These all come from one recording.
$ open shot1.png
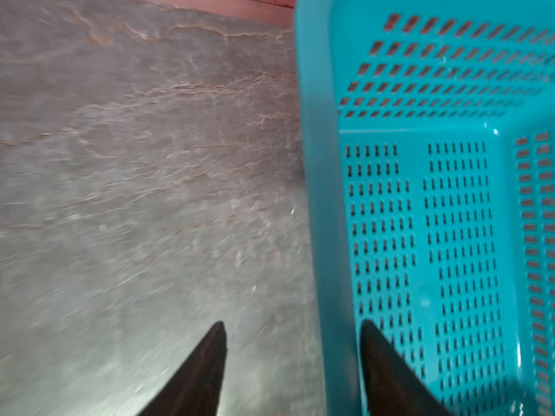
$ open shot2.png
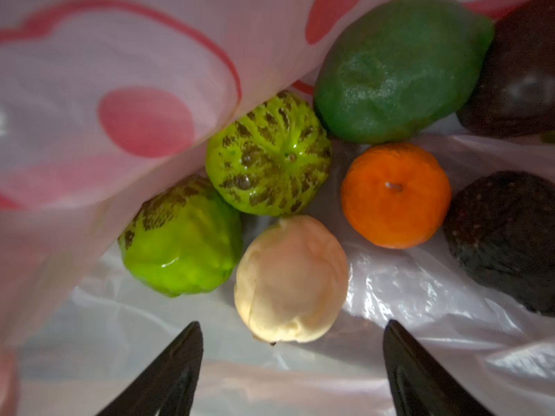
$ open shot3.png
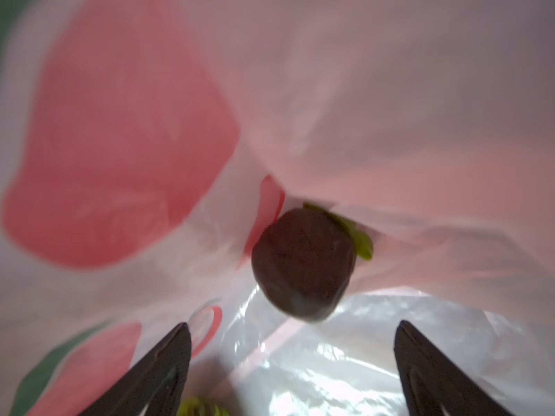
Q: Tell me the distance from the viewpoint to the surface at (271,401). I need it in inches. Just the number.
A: 6.7
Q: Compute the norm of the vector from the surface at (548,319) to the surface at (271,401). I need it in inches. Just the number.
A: 7.0
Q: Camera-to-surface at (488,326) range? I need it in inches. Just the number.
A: 5.2
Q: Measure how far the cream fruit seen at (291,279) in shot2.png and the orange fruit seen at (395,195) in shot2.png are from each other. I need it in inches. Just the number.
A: 2.7
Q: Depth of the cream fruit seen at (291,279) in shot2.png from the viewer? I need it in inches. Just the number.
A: 4.8
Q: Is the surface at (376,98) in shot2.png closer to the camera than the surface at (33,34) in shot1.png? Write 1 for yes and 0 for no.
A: 1
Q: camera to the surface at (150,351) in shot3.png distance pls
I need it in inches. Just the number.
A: 3.2
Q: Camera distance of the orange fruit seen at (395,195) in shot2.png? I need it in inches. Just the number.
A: 4.8
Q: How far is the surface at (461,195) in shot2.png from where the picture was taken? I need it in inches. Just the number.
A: 4.9
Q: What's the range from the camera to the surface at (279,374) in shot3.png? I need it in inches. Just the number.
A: 6.7
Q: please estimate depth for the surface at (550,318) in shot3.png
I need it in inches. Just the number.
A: 4.8
